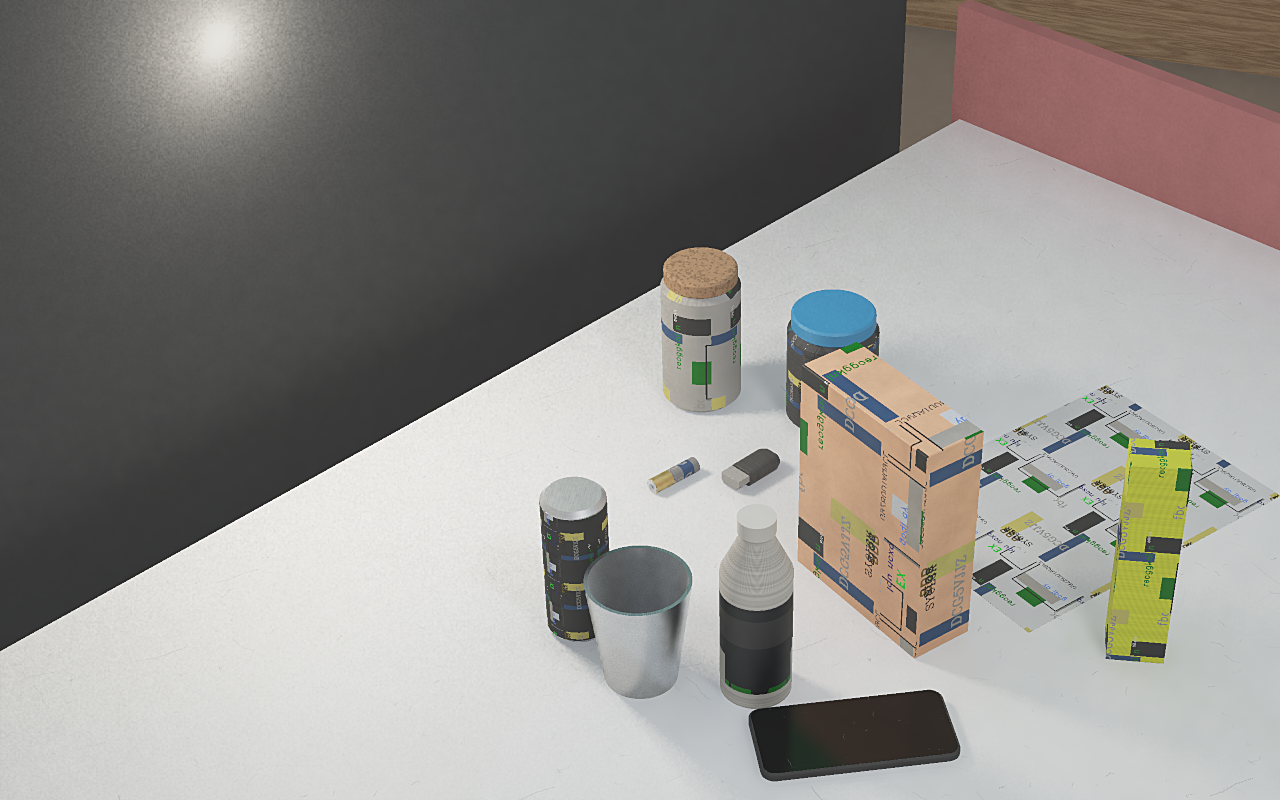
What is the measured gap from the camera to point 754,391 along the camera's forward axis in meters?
2.048

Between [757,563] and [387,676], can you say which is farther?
[387,676]

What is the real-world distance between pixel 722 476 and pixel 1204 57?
2.852m

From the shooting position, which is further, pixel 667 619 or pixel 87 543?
pixel 87 543

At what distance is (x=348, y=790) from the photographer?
1641mm

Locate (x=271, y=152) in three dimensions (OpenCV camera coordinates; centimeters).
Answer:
(-32.0, -21.5, 190.2)

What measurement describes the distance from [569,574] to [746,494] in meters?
0.254

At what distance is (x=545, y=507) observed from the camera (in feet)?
5.581

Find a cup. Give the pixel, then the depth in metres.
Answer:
(640, 638), 1.665 metres

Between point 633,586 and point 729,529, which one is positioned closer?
point 633,586

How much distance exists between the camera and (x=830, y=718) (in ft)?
5.508

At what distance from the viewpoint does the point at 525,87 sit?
2.095m

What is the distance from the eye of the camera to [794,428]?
1.999 meters

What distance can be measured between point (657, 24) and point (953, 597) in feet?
2.428

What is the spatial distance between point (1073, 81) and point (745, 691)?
929mm

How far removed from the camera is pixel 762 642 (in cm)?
166.2

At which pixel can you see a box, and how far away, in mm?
[1147,549], 1667 mm

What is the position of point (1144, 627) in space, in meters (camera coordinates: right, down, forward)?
(0.394, 0.178, 1.712)

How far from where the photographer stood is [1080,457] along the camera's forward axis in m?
1.952
